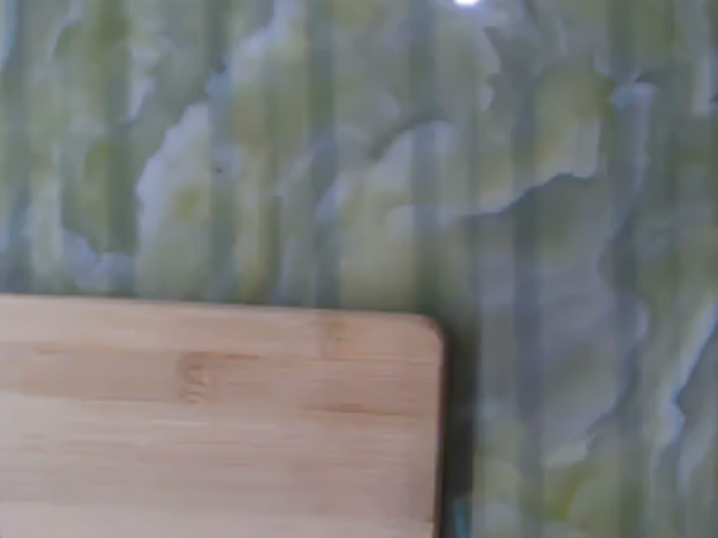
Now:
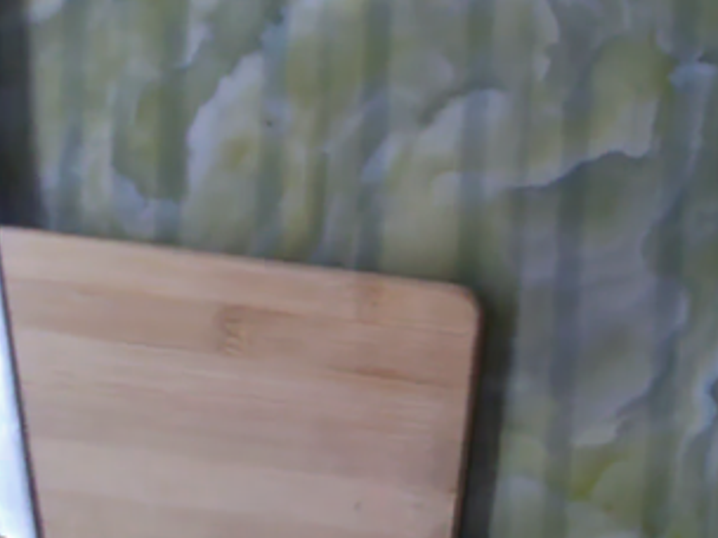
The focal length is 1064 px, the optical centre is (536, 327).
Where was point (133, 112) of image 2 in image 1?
[80, 168]
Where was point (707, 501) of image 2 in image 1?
[682, 510]
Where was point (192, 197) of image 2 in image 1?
[145, 248]
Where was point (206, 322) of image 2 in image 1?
[169, 371]
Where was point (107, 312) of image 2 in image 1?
[65, 370]
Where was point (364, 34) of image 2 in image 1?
[309, 77]
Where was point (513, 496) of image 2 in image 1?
[490, 523]
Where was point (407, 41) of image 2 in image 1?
[351, 81]
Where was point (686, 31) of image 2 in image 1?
[622, 54]
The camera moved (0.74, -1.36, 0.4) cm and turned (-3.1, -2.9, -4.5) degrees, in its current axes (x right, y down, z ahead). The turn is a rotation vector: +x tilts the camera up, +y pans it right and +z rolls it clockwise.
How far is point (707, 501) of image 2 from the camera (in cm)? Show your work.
Match in image 1: (682, 510)
Lens distortion: small
With the camera's turn undone = (682, 510) rotated by (3.1, 2.9, 4.5) degrees = (723, 465)
Parallax in y = 465 - 501 = -36 px
Pixels from centre = 465 - 327 = 138 px
Depth = (focal length × move down - pixels from centre × move ahead) / parallax = (1064 × (-1.36) - 138 × 0.4) / (-36) = (-1447.04 - 55.2) / (-36) = -1502.24 / (-36) = 41.7 cm
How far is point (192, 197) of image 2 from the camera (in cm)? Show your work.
Match in image 1: (145, 248)
Lens distortion: small
With the camera's turn undone = (145, 248) rotated by (3.1, 2.9, 4.5) degrees = (212, 164)
Parallax in y = 164 - 197 = -33 px
Pixels from centre = 164 - 327 = -163 px
Depth = (focal length × move down - pixels from centre × move ahead) / parallax = (1064 × (-1.36) - (-163) × 0.4) / (-33) = (-1447.04 - (-65.2)) / (-33) = -1381.84 / (-33) = 41.9 cm
